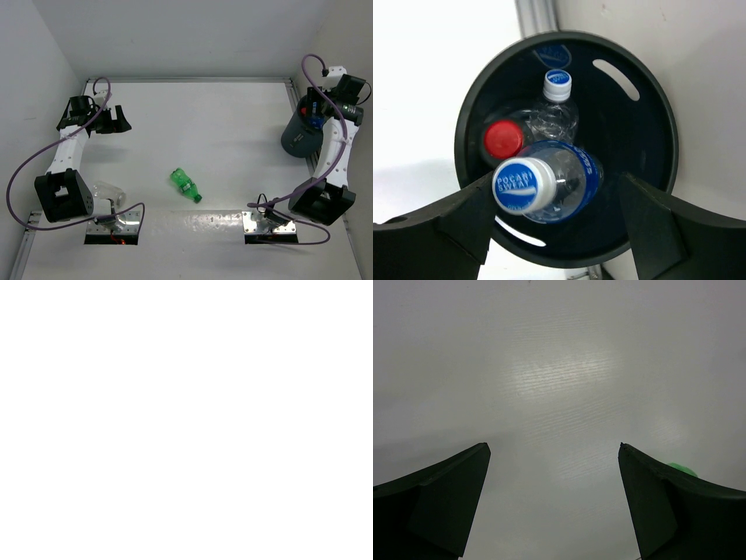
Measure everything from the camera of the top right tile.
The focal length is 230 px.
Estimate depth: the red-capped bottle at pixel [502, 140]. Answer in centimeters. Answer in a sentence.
The depth of the red-capped bottle at pixel [502, 140] is 18.4 cm.
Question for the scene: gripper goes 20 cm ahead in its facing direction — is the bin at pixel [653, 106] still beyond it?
Nope.
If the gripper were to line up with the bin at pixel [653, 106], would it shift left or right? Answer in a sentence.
In this image, the bin at pixel [653, 106] sits on the gripper's right.
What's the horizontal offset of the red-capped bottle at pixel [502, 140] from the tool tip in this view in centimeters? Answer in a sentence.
Laterally, the red-capped bottle at pixel [502, 140] lies away from the gripper tips by 4.6 cm left.
